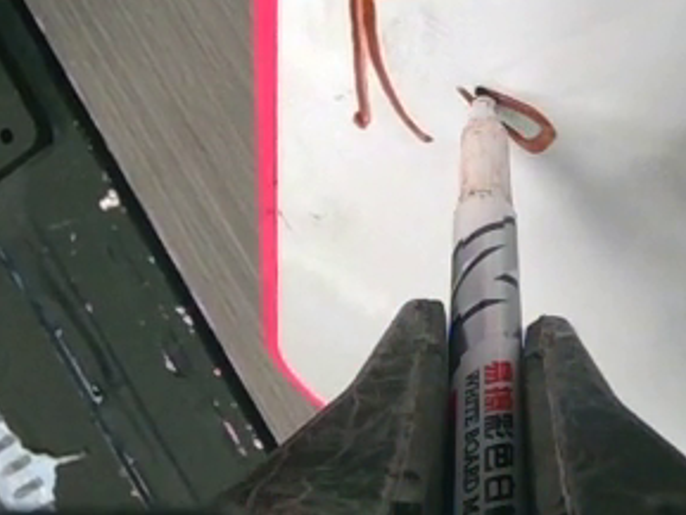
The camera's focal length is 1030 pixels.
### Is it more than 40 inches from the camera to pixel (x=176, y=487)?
No.

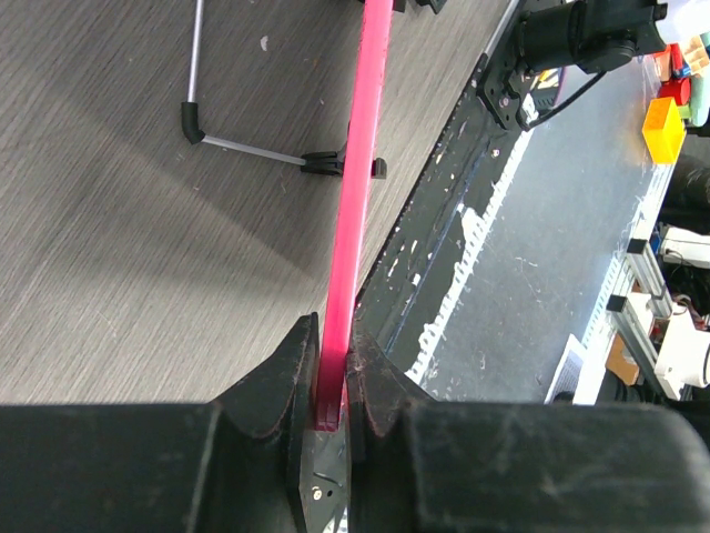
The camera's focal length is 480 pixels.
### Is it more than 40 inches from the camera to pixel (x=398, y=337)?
No.

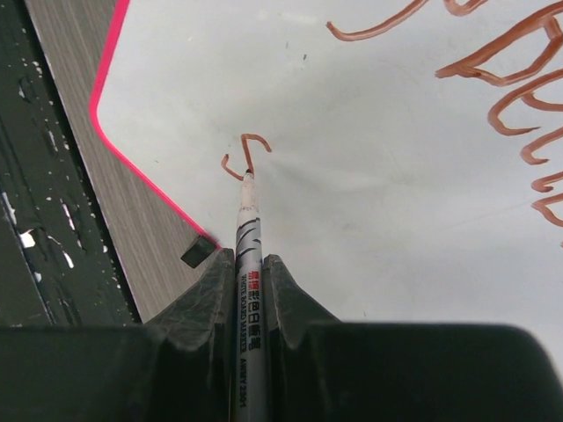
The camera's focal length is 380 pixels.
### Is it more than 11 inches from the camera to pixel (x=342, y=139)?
No.

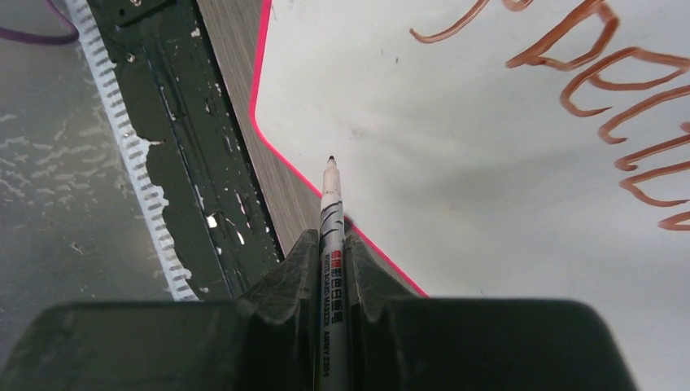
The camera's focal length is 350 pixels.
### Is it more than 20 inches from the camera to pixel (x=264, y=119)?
No.

